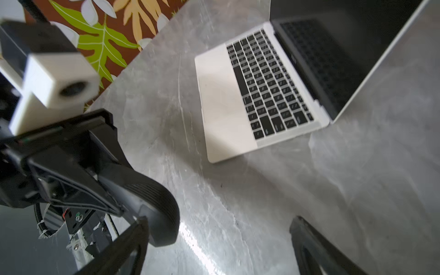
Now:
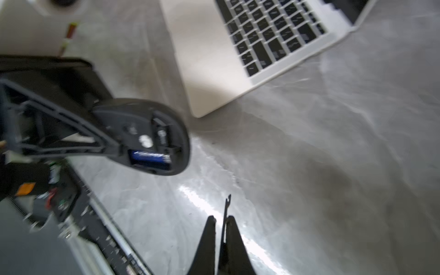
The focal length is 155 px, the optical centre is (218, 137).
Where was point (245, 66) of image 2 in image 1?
[253, 130]
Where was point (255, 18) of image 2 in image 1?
[263, 98]
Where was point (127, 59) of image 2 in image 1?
[161, 103]
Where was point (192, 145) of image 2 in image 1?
[203, 184]
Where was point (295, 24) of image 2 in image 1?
[292, 109]
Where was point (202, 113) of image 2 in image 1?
[215, 160]
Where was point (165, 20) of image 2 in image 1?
[196, 82]
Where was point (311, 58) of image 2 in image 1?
[303, 135]
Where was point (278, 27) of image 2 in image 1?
[279, 108]
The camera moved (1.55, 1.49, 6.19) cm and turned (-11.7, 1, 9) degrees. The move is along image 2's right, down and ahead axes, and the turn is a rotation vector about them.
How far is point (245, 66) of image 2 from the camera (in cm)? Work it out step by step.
In image 1: (253, 130)
Lens distortion: small, but non-square pixels can throw off triangulation
Depth by eye ≈ 21.5 cm
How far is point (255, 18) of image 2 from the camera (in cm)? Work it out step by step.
In image 1: (263, 98)
Lens distortion: small, but non-square pixels can throw off triangulation
Depth by eye ≈ 22.3 cm
